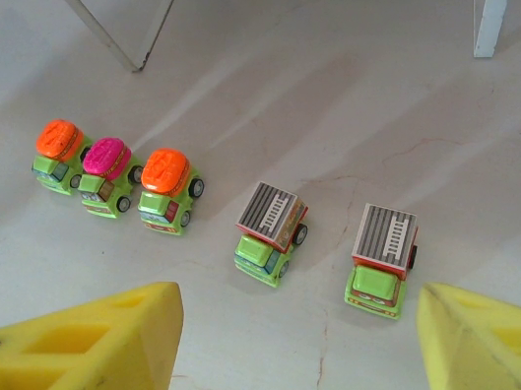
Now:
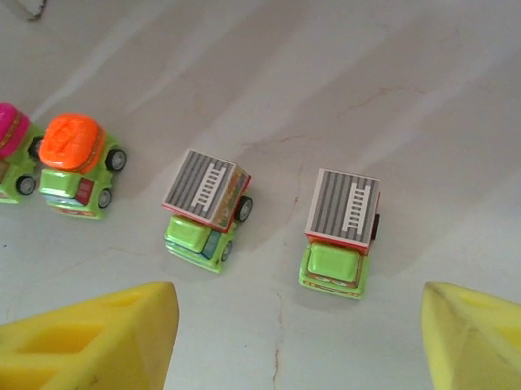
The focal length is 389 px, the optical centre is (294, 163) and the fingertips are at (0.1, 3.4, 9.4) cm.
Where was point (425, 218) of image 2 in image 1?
[458, 253]
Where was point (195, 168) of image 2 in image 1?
[264, 197]
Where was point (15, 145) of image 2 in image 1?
[120, 171]
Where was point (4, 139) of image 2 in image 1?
[113, 166]
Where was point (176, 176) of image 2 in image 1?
[248, 203]
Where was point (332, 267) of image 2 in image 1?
[373, 286]
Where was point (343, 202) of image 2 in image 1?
[385, 231]
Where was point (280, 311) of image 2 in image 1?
[326, 325]
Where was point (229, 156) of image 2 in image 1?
[291, 189]
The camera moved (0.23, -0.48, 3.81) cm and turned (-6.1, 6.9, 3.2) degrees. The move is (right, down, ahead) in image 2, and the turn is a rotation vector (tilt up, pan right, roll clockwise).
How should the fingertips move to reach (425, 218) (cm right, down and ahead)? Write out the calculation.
Same point in image 1: (458, 253)
Lens distortion: small
Without the rotation = (458, 253) rotated by (6.1, -6.9, -3.2) degrees = (406, 200)
Parallax in x = 406 - 425 = -19 px
Pixels from centre = 406 - 294 = 112 px
Depth = (focal length · move right - pixels from centre · move ahead) / parallax = (389 · 0.23 - 112 · 3.81) / (-19) = (89.47 - 426.72) / (-19) = -337.25 / (-19) = 17.8 cm
Right of the camera = (x - centre x) · depth / focal length = (425 - 294) · 17.8 / 389 = 6.0 cm
Down from the camera = (y - centre y) · depth / focal length = (218 - 163) · 17.8 / 389 = 2.5 cm
Offset = (right, down, depth) - fingertips = (6.0, 2.5, 17.8) - (0.1, 3.4, 9.4) = (5.9, -0.9, 8.4) cm
Is that point where the fingertips would close? no
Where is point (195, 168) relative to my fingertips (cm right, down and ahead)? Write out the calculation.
Same point in image 1: (264, 197)
Lens distortion: small
Without the rotation = (264, 197) rotated by (6.1, -6.9, -3.2) degrees = (217, 159)
Parallax in x = 217 - 195 = 22 px
Pixels from centre = 217 - 294 = -77 px
Depth = (focal length · move right - pixels from centre · move ahead) / parallax = (389 · 0.23 - (-77) · 3.81) / 22 = (89.47 - (-293.37)) / 22 = 382.84 / 22 = 17.4 cm
Right of the camera = (x - centre x) · depth / focal length = (195 - 294) · 17.4 / 389 = -4.4 cm
Down from the camera = (y - centre y) · depth / focal length = (168 - 163) · 17.4 / 389 = 0.2 cm
Offset = (right, down, depth) - fingertips = (-4.4, 0.2, 17.4) - (0.1, 3.4, 9.4) = (-4.5, -3.2, 8.0) cm
Is that point where the fingertips would close? no
